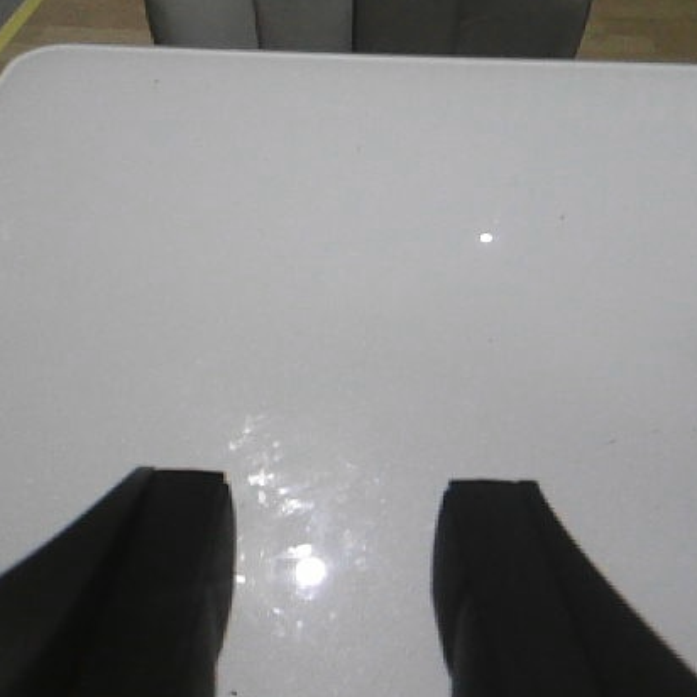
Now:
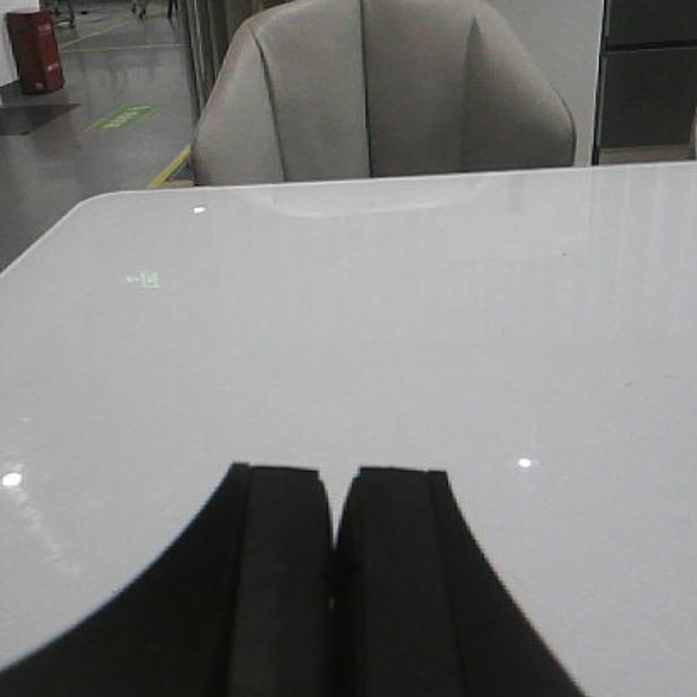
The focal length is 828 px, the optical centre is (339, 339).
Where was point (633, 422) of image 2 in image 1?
[610, 501]
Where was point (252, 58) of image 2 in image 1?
out of view
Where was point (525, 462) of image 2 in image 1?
hidden
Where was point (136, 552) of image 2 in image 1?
hidden
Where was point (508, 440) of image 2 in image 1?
hidden
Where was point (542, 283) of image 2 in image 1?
[533, 262]
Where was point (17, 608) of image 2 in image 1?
out of view
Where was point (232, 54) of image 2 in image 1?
out of view
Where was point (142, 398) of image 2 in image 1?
[88, 411]
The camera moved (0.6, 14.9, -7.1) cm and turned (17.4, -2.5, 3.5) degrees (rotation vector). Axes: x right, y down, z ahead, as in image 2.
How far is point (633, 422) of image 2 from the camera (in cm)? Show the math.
Same point in image 1: (610, 501)
Lens distortion: small
Without the rotation = (610, 501) rotated by (-17.4, 2.5, -3.5) degrees = (704, 772)
Shift in y = 772 − 422 = 350 px
Pixels from centre = 772 − 339 = 433 px
Depth = (focal length × move down − pixels from centre × move ahead) / shift = (828 × 14.9 − 433 × (-7.1)) / 350 = (12337.2 − (-3074.3)) / 350 = 15411.5 / 350 = 44.0 cm
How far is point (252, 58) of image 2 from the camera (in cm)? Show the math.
Same point in image 1: out of view, so can't triangulate
Depth by eye ≈ 107.3 cm
